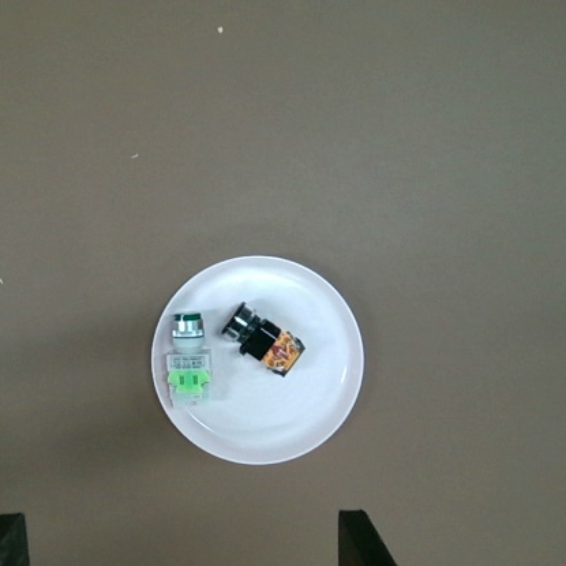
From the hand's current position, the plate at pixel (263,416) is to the right.
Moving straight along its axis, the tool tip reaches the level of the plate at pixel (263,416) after 0.310 meters.
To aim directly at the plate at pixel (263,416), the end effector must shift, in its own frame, down.
